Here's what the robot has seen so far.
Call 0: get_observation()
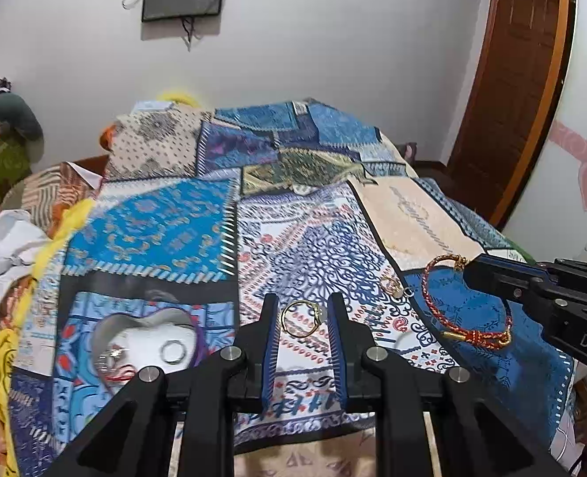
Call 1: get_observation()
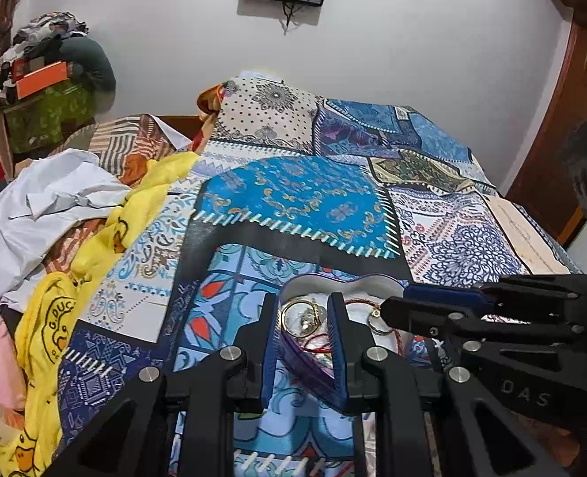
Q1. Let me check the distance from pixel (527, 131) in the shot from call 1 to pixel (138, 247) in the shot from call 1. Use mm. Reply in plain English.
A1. Around 2538 mm.

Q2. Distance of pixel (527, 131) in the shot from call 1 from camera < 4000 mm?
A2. yes

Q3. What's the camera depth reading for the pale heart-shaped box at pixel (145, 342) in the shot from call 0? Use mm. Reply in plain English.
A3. Somewhere near 186 mm.

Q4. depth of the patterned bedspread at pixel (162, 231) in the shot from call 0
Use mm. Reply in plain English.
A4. 314 mm.

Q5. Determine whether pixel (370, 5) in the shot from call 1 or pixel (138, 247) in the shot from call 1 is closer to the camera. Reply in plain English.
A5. Pretty sure it's pixel (138, 247) in the shot from call 1.

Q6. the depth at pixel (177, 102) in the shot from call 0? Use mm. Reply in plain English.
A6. I'd estimate 1216 mm.

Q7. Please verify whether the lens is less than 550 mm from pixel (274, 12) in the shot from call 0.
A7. no

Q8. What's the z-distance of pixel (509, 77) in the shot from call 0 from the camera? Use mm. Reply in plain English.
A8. I'd say 1176 mm.

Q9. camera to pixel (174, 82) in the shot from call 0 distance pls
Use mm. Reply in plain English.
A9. Depth: 1152 mm.

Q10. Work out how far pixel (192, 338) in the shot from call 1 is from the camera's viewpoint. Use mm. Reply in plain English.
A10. The camera is 178 mm from pixel (192, 338) in the shot from call 1.

